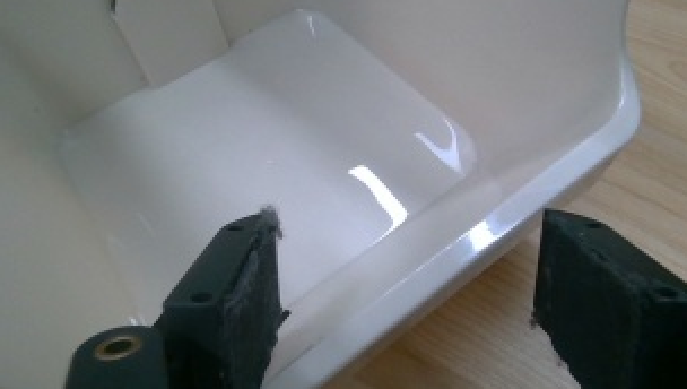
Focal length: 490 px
Q: The point at (412, 342) vs the tray at (261, 143): is the first one nearer the camera? Reply YES or NO.
A: YES.
Q: What is the distance between the camera and the point at (396, 220)? Measure in meters. Digits only.
A: 0.169
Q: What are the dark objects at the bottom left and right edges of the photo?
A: They are the fingers of the gripper.
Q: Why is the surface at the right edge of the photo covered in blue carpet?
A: It isn't blue carpet; the surface there is light brown with a wood grain.
Q: In terms of depth, which comes first from the camera: the point at (369, 157) or the point at (566, 295)?
A: point at (566, 295)
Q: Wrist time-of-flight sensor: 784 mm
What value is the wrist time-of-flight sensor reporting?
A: The wrist time-of-flight sensor reports 784 mm.
Q: What's the depth of the point at (502, 87) in this frame? Measure in meters. Digits only.
A: 0.163
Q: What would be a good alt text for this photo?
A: A gripper's dark fingers reach over the rim of a glossy, empty off-white plastic bin on a wood-grain surface.
